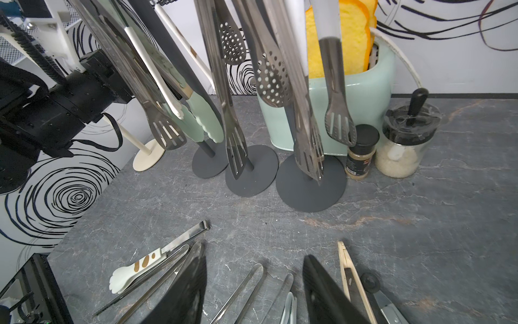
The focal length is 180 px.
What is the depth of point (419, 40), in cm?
35.4
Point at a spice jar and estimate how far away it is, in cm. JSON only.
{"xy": [360, 153], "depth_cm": 28.2}
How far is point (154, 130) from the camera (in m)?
0.28
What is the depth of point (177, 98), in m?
0.26
